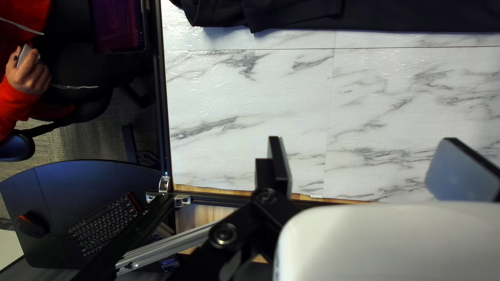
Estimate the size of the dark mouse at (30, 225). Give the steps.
Real size ≈ 10.3 cm
Edges: (17, 218), (45, 234)
Size in the image = √((45 - 17)² + (234 - 218)²) = 32 px
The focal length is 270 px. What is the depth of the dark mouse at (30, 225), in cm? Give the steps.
Depth = focal length × real size / size in the image = 270 × 10.3 / 32 = 86.9 cm
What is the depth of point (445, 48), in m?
0.435
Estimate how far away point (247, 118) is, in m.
0.518
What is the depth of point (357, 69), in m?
0.465
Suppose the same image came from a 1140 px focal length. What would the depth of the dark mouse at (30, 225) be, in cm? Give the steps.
Depth = focal length × real size / size in the image = 1140 × 10.3 / 32 = 366.9 cm
